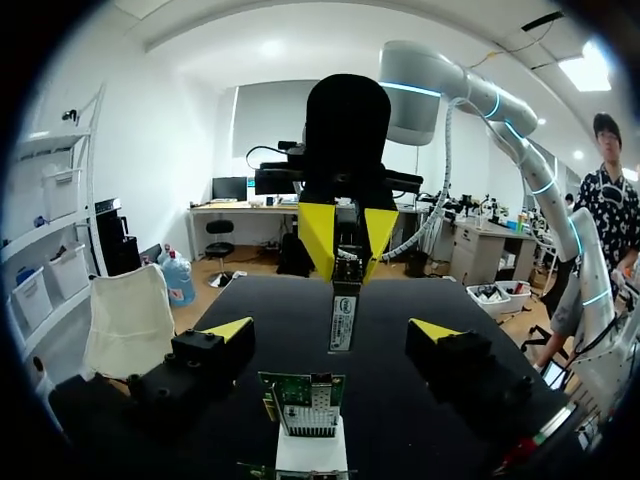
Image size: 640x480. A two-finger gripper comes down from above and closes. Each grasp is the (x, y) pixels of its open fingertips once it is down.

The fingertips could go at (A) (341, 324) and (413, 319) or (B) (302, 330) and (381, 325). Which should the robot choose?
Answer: B

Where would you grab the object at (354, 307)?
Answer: [[309, 339], [376, 323]]

